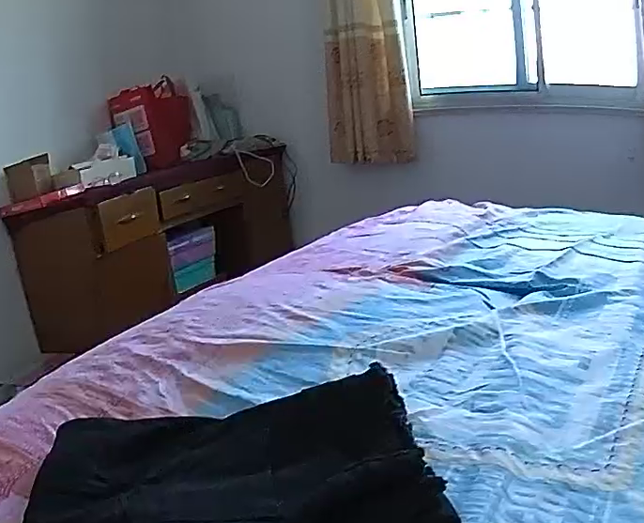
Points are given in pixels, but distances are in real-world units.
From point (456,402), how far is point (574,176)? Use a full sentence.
The distance of point (456,402) from point (574,176) is about 184 centimetres.

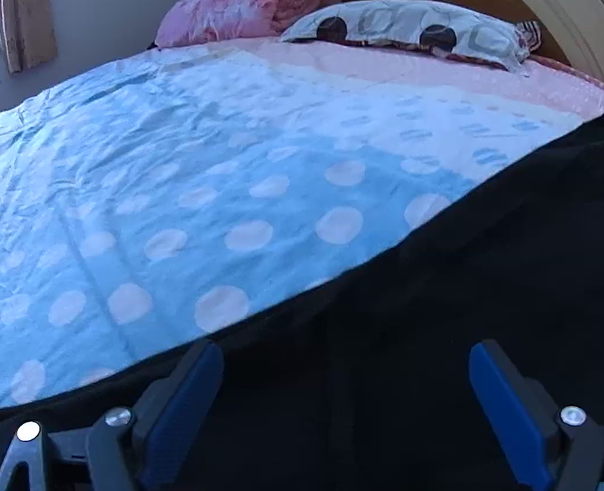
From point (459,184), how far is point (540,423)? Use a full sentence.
The distance of point (459,184) from point (540,423) is about 19 centimetres.

